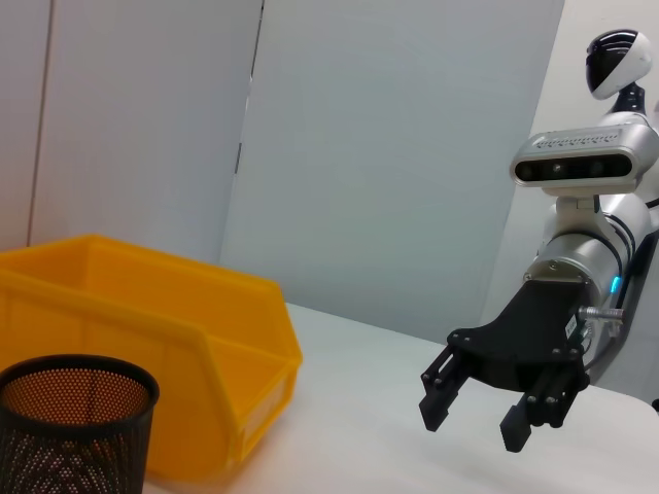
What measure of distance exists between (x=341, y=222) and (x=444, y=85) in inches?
9.19

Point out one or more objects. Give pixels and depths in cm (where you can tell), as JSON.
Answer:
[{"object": "holder", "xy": [72, 422]}, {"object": "bin", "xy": [155, 341], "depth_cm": 41.4}]

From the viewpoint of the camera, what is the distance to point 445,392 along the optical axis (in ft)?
1.435

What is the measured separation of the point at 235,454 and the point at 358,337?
38.7 centimetres

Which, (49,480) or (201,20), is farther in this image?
(201,20)

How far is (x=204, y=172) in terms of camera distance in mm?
801

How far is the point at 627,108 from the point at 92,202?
5.882ft

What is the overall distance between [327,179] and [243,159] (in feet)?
0.406

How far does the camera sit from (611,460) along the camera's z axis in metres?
0.596

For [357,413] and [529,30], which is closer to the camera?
[357,413]

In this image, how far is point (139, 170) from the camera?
0.656 metres

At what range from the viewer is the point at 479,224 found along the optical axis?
0.888 metres

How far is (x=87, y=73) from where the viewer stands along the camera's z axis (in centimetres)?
54.0

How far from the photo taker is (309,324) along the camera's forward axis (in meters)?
0.808

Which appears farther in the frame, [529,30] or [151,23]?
[529,30]

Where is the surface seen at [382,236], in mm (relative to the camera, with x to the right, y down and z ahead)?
(87, -19, 896)

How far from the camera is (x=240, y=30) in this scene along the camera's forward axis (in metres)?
0.802

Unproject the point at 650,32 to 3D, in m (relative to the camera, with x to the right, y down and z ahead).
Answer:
(1.226, -0.814, 2.363)
